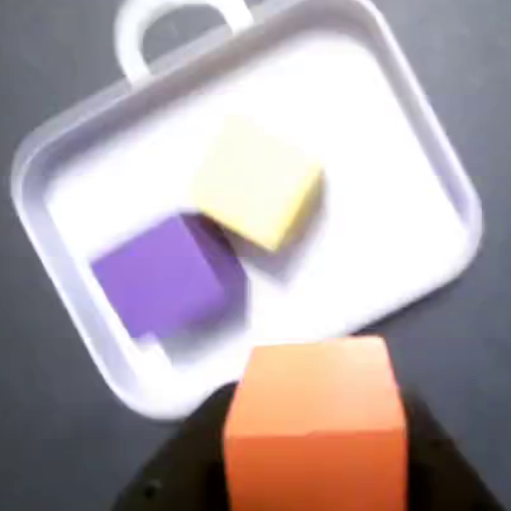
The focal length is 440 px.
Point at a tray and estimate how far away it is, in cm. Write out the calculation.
Pixel: (318, 70)
Edge pixels: (47, 269), (414, 76)
Apparent span = √((414 − 47)² + (269 − 76)²) = 415 px
True span ≈ 11.5 cm
Depth = focal length × true span / apparent span = 440 × 11.5 / 415 = 12.2 cm
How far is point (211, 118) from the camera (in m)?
0.13
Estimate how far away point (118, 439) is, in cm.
13.7
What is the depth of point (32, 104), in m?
0.13
